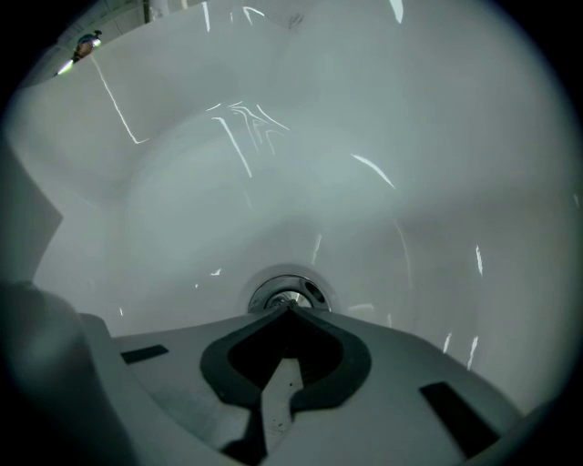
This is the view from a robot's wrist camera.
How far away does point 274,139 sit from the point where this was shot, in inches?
11.5
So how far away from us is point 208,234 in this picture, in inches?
10.7
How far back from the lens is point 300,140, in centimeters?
29.1
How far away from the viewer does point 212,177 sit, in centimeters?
28.4
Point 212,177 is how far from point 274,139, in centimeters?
17.4
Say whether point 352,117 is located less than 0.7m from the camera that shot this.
yes
